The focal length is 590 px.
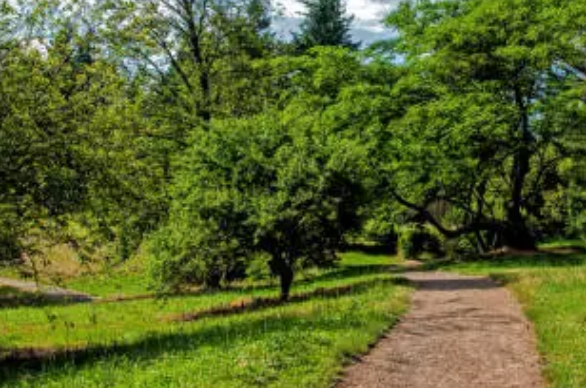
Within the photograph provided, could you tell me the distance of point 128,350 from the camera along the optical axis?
37.8 ft

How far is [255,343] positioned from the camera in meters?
9.39

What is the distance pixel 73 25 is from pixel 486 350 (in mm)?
10348

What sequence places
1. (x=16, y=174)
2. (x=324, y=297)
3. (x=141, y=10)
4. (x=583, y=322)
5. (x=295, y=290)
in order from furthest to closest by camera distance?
(x=141, y=10), (x=295, y=290), (x=324, y=297), (x=16, y=174), (x=583, y=322)

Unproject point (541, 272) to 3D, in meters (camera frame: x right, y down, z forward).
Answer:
(6.84, 2.21, 15.46)

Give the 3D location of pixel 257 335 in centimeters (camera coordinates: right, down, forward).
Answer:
(-51, 232, 1022)

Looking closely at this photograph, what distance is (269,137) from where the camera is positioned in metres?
16.2

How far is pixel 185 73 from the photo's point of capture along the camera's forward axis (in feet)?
95.7

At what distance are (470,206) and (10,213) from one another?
64.9 feet

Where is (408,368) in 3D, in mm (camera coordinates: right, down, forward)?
(1637, 2425, 8261)

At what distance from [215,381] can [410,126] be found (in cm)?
1568

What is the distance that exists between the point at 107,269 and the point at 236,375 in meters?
6.83

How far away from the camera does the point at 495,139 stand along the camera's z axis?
70.2 ft

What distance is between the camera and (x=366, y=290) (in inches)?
638

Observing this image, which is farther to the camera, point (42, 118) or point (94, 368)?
point (42, 118)

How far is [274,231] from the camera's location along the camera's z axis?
15449 millimetres

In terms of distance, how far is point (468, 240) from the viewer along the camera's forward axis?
3193 cm

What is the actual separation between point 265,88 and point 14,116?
19308 millimetres

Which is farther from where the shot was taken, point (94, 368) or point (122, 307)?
point (122, 307)

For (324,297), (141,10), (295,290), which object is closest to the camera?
(324,297)

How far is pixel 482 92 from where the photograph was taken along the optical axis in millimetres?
20676

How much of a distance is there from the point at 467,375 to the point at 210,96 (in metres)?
22.5

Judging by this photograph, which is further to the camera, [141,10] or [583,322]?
[141,10]
